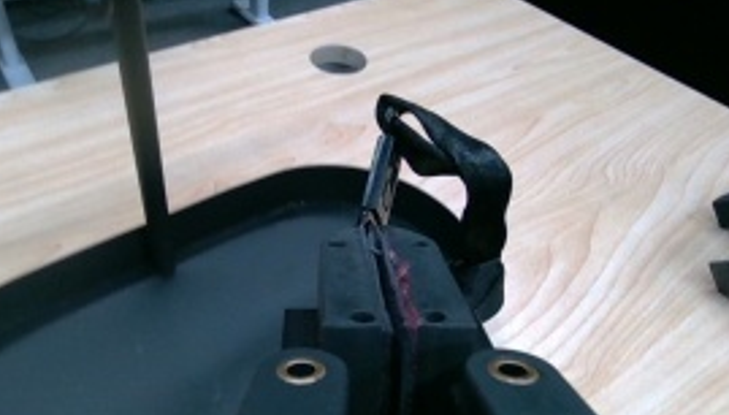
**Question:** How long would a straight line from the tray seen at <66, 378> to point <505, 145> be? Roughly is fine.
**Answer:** 13 inches.

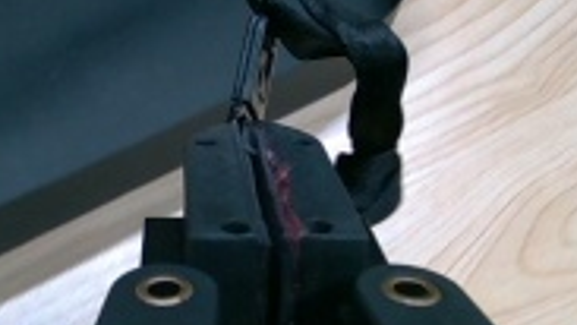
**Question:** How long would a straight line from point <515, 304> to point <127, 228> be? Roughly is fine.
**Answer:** 5 inches.

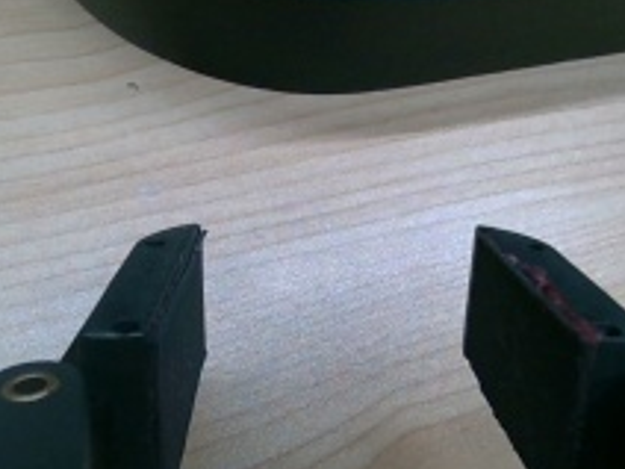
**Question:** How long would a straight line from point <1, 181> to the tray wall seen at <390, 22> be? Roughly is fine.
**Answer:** 4 inches.

